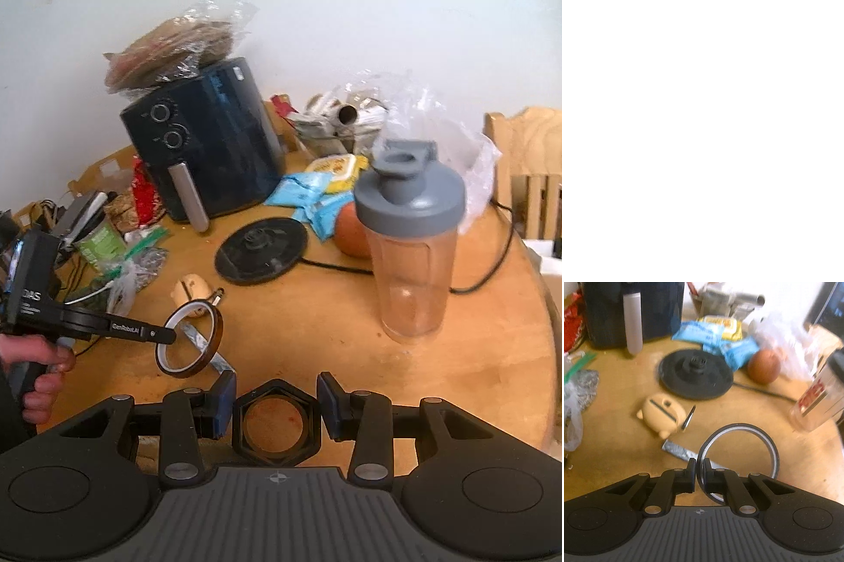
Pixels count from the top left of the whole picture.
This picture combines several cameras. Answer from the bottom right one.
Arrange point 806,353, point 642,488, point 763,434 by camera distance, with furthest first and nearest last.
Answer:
point 806,353, point 763,434, point 642,488

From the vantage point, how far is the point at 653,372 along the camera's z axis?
30.8 centimetres

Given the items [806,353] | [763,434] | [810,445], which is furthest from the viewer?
[806,353]

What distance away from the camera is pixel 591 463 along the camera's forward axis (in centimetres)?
19.5

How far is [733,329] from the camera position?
392 millimetres

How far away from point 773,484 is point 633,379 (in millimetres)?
300

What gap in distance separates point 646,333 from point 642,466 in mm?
301

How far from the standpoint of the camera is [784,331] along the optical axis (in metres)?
0.305

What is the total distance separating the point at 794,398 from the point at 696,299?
39.9 cm

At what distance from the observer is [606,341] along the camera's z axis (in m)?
0.298

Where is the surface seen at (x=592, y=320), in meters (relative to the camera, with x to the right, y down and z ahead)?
(-0.250, -0.233, 0.241)

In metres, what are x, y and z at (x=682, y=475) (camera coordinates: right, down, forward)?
(-0.014, 0.036, 0.102)

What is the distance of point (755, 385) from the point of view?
0.344 meters

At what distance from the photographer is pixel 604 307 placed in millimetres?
218

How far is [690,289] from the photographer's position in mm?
361

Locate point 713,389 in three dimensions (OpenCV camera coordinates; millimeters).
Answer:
(19, -61, 292)

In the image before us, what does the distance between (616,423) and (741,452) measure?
0.693 ft

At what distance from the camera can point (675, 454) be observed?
0.726 feet

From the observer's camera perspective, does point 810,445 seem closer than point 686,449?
No

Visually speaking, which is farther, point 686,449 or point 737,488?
point 686,449

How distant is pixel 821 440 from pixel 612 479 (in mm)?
432

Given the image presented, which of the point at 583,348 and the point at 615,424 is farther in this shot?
the point at 583,348

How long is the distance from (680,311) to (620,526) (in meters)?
0.448
